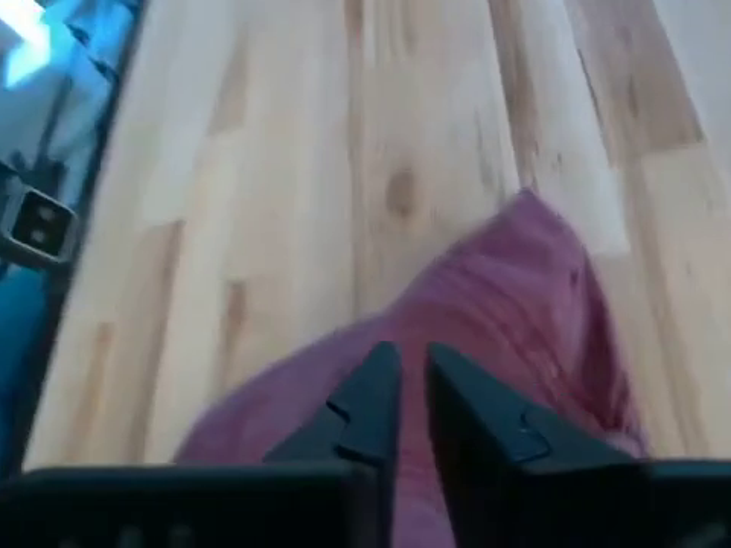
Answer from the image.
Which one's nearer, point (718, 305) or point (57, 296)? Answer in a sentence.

Of point (718, 305) and point (57, 296), the camera is closer to point (718, 305).

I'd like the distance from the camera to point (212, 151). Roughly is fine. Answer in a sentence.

Seen from the camera, point (212, 151) lies at a depth of 36 cm.

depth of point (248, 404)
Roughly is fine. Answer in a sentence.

Point (248, 404) lies at roughly 26 cm from the camera.

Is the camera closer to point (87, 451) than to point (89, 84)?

Yes.

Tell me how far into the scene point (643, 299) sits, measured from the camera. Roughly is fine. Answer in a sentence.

Point (643, 299) lies at roughly 21 cm from the camera.

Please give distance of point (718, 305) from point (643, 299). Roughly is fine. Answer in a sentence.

The segment joining point (718, 305) and point (643, 299) has a length of 3 cm.

